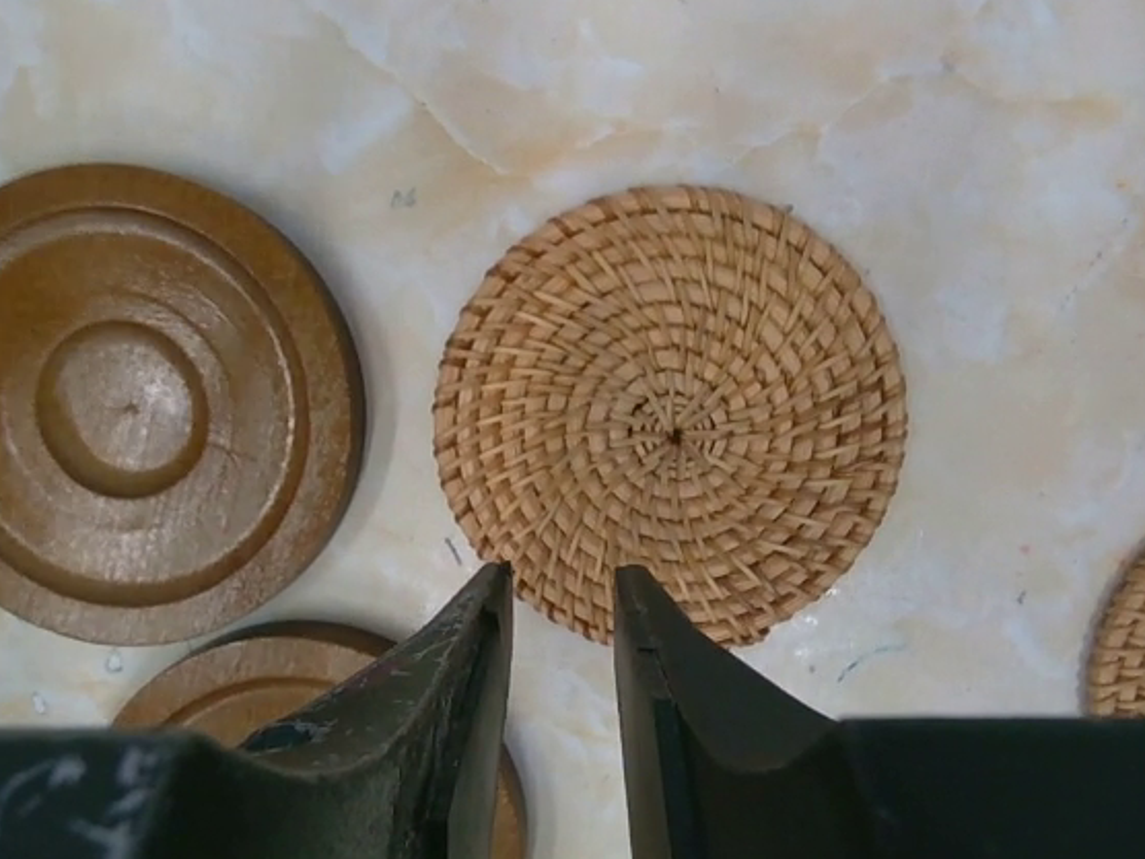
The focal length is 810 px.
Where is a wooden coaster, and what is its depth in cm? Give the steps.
Location: (145, 388)
Edge pixels: (143, 169), (143, 641)
Size in the image = 641 − 169 = 472 px
Actual size ≈ 10.8 cm
Distance = focal length × actual size / size in the image = 810 × 10.8 / 472 = 18.5 cm
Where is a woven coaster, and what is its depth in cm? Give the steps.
Location: (672, 382)
Edge pixels: (435, 411), (904, 418)
Size in the image = √((904 − 435)² + (418 − 411)²) = 469 px
Actual size ≈ 10.7 cm
Distance = focal length × actual size / size in the image = 810 × 10.7 / 469 = 18.5 cm
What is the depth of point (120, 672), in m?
0.202
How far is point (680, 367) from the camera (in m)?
0.183
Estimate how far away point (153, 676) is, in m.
0.202
